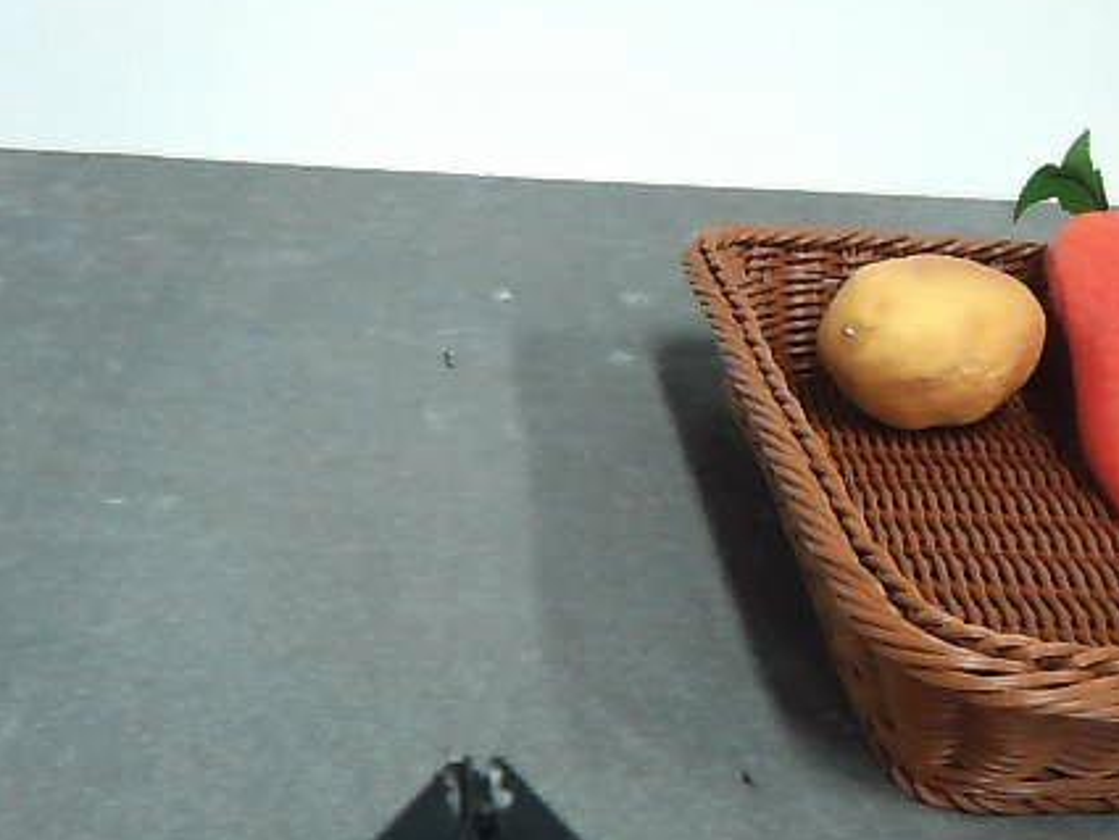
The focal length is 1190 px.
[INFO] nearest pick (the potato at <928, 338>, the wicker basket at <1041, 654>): wicker basket
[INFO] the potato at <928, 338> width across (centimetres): 8
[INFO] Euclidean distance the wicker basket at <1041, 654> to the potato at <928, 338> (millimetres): 195
